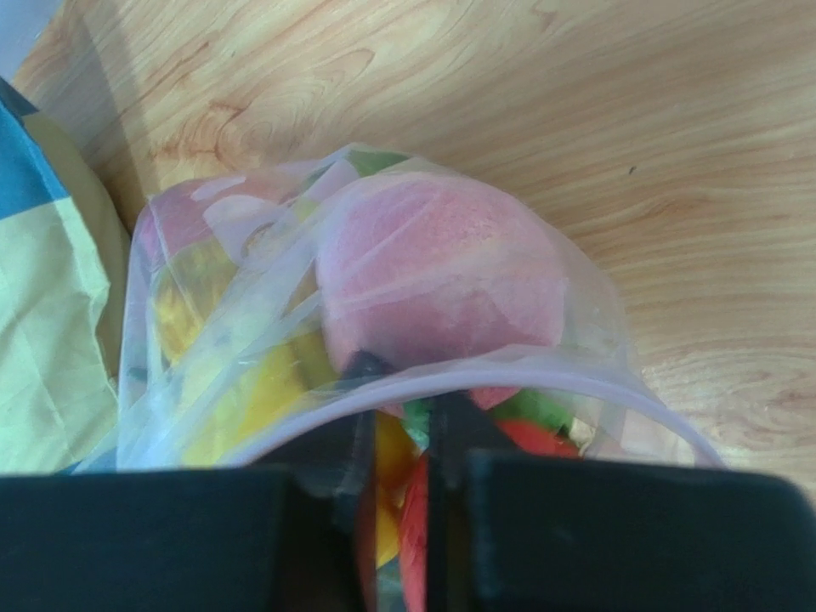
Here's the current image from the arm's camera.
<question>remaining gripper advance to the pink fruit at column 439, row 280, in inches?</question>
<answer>0.3 inches</answer>
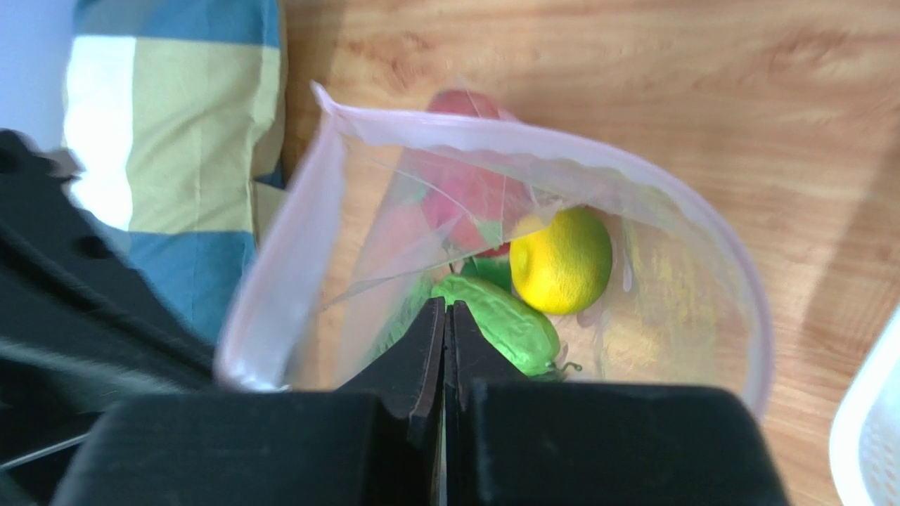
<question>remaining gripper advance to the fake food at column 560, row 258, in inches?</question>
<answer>3.7 inches</answer>
